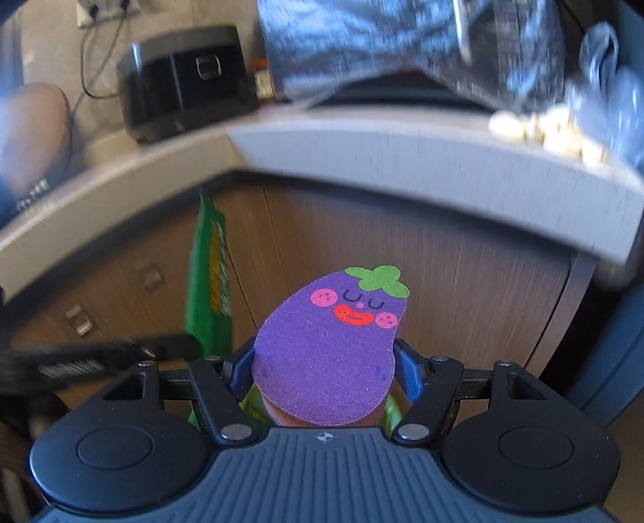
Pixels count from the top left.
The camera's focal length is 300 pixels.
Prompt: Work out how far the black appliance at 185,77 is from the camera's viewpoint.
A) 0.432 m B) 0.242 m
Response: A

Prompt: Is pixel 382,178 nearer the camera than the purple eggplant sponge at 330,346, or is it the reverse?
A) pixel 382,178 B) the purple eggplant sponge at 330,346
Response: B

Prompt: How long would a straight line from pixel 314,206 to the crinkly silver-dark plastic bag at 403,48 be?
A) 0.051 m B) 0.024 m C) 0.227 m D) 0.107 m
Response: C

